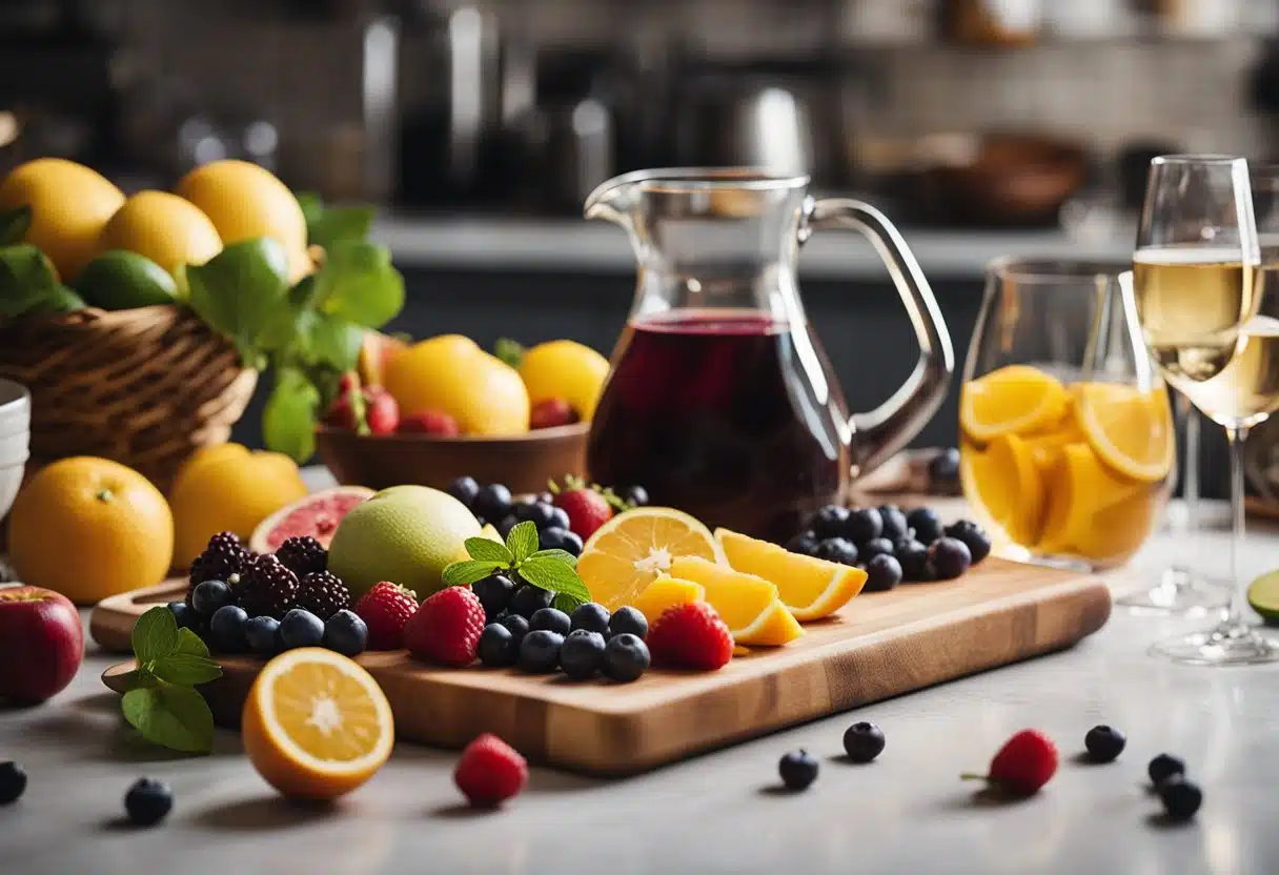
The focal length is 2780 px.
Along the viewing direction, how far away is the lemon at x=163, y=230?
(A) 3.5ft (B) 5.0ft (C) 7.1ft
(B) 5.0ft
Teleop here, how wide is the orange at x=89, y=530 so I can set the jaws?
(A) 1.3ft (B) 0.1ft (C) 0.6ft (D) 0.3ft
(D) 0.3ft
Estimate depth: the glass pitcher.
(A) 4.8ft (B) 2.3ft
(A) 4.8ft
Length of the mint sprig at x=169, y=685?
0.2ft
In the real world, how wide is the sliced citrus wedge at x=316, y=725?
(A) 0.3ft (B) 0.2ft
(B) 0.2ft
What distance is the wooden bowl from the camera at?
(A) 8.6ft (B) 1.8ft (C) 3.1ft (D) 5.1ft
(D) 5.1ft
